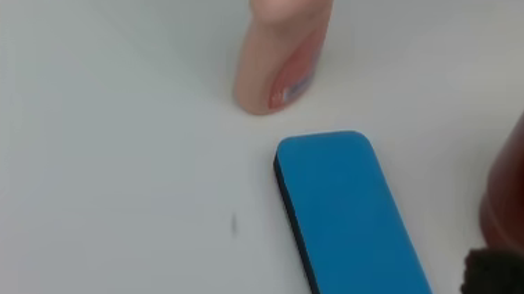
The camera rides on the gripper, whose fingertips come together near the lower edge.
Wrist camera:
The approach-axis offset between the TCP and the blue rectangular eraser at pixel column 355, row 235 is 0.25 meters.
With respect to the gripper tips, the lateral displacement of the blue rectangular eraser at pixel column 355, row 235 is 0.10 meters to the right.
